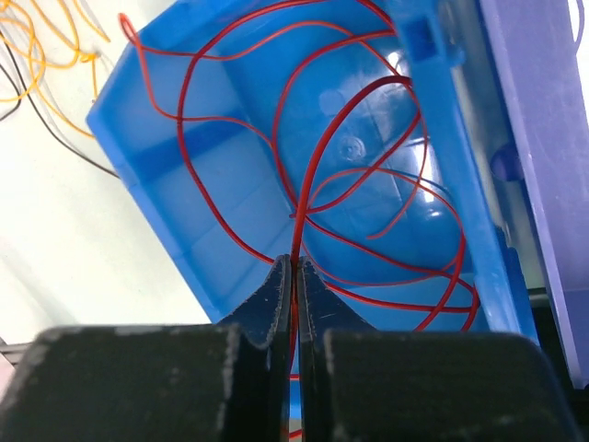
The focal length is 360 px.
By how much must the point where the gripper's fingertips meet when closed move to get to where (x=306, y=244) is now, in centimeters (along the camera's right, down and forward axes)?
(0.7, 0.0, 13.8)

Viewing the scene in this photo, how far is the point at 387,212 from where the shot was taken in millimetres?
251

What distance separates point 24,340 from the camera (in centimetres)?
63.5

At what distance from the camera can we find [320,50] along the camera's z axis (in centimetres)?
21.4

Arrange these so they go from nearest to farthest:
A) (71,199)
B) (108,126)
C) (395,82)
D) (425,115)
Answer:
(425,115)
(108,126)
(395,82)
(71,199)

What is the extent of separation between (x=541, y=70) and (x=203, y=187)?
187 mm

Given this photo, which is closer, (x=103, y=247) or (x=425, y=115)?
(x=425, y=115)

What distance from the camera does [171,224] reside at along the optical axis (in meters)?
0.184

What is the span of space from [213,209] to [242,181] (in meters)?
0.039

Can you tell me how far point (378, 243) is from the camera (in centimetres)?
26.6

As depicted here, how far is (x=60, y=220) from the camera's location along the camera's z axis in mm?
413

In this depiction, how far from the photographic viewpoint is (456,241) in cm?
24.2

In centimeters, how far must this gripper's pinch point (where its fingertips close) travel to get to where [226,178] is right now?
9.7

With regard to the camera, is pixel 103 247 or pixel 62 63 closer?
pixel 62 63

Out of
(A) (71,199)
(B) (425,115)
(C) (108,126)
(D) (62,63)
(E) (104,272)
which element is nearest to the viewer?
(B) (425,115)

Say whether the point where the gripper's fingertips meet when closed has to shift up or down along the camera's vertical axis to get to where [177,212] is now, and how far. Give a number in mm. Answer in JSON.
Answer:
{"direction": "up", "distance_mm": 23}

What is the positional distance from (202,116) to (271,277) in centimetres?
13.6

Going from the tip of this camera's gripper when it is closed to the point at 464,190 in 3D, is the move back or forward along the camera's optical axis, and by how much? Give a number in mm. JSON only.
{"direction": "back", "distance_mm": 33}

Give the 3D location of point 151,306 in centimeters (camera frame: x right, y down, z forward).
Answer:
(-17.5, 9.8, 42.6)

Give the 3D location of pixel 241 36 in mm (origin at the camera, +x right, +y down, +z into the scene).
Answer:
(-36, -117, 223)

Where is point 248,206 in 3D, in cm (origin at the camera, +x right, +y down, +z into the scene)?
(-3.3, -1.1, 23.6)

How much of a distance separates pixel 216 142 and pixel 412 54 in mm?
143

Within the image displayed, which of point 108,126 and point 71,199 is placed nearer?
point 108,126

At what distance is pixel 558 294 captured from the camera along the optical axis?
15.6cm

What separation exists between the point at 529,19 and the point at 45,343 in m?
0.223

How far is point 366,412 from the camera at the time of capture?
0.097 feet

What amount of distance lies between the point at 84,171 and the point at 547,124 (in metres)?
0.384
